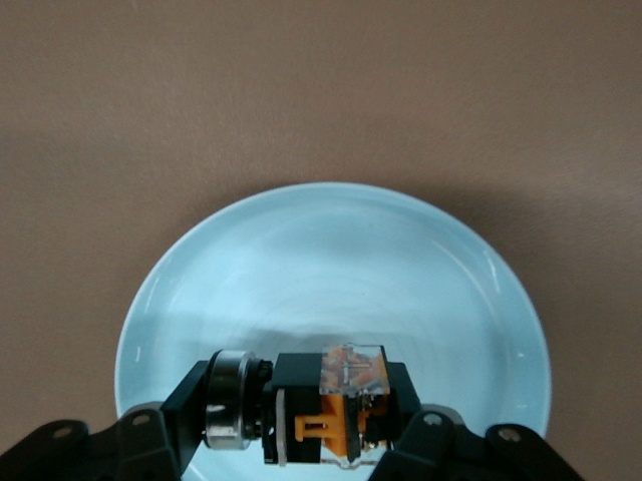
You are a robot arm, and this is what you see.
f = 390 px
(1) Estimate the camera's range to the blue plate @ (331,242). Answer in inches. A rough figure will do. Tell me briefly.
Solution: From where the picture was taken, the blue plate @ (331,242) is about 7 in away.
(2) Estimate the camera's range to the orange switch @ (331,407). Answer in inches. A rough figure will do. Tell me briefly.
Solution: From where the picture was taken, the orange switch @ (331,407) is about 5 in away.
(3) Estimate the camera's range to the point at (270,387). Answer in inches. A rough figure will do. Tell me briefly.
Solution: From where the picture was taken, the point at (270,387) is about 5 in away.
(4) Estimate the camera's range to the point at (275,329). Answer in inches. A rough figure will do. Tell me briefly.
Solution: From where the picture was taken, the point at (275,329) is about 7 in away.
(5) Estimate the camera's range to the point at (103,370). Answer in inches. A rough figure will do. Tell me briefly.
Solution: From where the picture was taken, the point at (103,370) is about 7 in away.
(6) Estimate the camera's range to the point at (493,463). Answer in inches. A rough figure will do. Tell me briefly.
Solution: From where the picture was taken, the point at (493,463) is about 4 in away.
